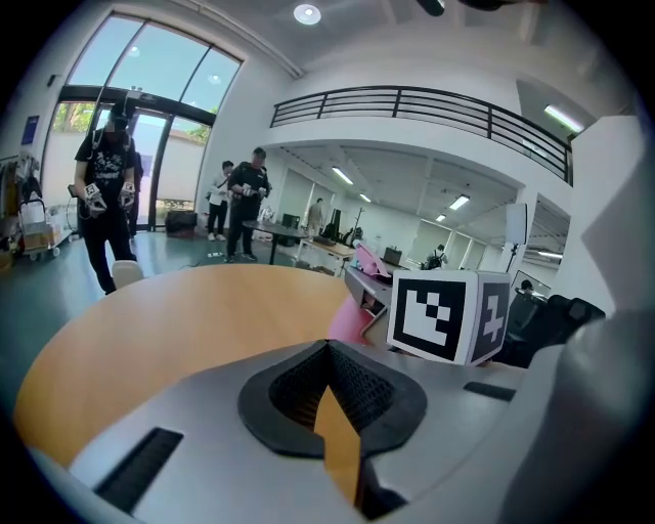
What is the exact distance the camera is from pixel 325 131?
188.9 centimetres

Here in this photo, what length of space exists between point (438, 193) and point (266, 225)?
3.478 m

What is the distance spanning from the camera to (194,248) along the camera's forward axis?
6.127 feet

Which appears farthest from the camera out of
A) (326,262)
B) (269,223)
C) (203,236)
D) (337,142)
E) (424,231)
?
(424,231)

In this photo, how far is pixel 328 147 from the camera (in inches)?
93.38

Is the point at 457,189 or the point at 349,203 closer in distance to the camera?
the point at 457,189

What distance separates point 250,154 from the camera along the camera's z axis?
102.17 inches

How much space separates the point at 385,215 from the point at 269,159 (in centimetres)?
391.9

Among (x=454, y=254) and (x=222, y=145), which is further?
(x=454, y=254)

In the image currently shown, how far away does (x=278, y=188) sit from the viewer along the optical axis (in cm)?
357.7

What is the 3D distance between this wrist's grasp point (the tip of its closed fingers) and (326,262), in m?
3.604

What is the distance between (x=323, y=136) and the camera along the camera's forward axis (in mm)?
1918

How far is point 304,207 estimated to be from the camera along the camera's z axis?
4664mm

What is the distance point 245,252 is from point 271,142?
2.222 metres

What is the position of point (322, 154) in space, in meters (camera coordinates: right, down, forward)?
(-0.089, -2.406, 2.892)

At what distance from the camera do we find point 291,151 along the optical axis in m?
3.201

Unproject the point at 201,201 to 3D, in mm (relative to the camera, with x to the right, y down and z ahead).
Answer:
(-2339, -1208, 2283)

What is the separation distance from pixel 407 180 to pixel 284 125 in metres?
2.680

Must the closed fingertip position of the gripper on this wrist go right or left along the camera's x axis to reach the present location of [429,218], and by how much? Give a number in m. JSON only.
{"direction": "right", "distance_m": 3.201}

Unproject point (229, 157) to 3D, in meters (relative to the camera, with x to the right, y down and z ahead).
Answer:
(-1.870, -2.099, 2.321)

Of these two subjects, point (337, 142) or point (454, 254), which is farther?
point (454, 254)

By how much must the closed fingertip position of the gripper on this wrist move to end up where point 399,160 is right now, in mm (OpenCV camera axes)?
(1194, -1811, 2023)

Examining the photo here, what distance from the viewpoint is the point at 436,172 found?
2.005m

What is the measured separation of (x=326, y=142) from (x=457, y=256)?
16.577ft

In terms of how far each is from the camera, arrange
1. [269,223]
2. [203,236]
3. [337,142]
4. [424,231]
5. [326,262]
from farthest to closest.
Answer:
[424,231]
[326,262]
[203,236]
[337,142]
[269,223]

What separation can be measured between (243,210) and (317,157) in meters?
2.534
